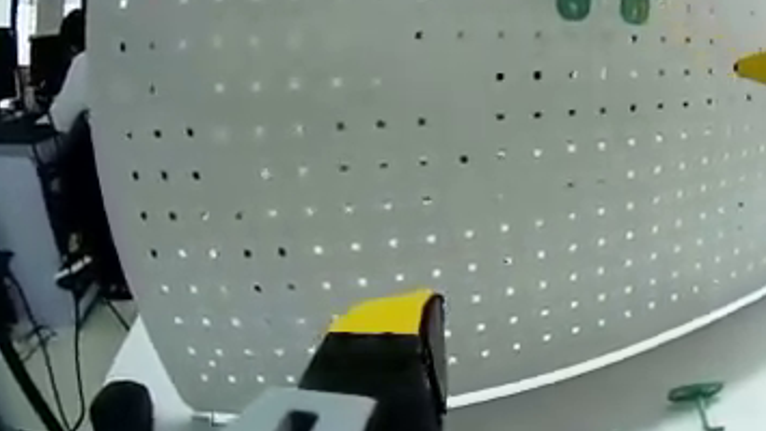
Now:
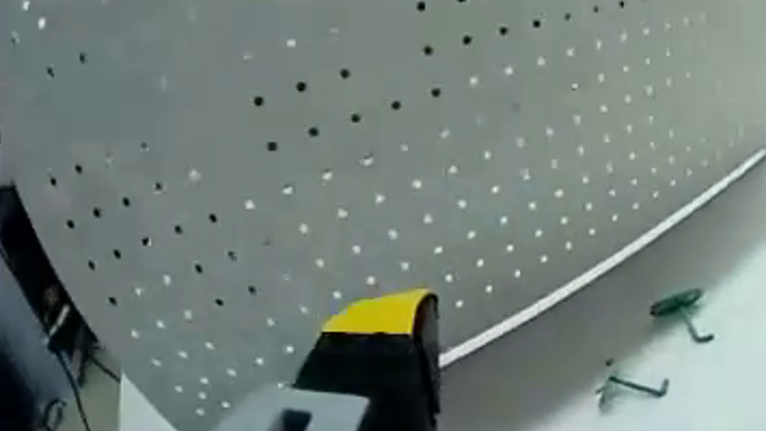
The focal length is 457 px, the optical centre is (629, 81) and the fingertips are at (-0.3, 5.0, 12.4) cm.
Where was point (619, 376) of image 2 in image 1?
out of view
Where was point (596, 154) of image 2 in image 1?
[643, 240]
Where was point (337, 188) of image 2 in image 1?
[394, 219]
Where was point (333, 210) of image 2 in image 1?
[386, 237]
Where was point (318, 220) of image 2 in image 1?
[370, 243]
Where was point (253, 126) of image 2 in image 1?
[329, 146]
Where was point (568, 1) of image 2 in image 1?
[635, 93]
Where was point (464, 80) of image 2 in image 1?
[529, 151]
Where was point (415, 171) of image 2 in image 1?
[469, 221]
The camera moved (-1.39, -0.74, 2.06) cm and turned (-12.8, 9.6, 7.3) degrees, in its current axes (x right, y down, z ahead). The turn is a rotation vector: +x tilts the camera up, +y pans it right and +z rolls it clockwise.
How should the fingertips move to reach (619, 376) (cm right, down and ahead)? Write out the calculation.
Match in image 1: out of view, so can't triangulate
Estimated depth ≈ 27.4 cm
Right of the camera ≈ -0.7 cm
Down from the camera ≈ 20.8 cm
From the fingertips = (right, down, depth) - fingertips = (-0.7, 20.8, 27.4) - (-0.3, 5.0, 12.4) = (-0.4, 15.8, 15.0) cm
Between the fingers? no
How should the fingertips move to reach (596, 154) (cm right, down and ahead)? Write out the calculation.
Match in image 1: (643, 240)
Lens distortion: too large to triangulate
Estimated depth ≈ 35.5 cm
Right of the camera = (x - centre x) * depth / focal length = (596 - 629) * 35.5 / 457 = -2.6 cm
Down from the camera = (y - centre y) * depth / focal length = (154 - 81) * 35.5 / 457 = 5.7 cm
From the fingertips = (right, down, depth) - fingertips = (-2.6, 5.7, 35.5) - (-0.3, 5.0, 12.4) = (-2.3, 0.7, 23.1) cm
Between the fingers? no
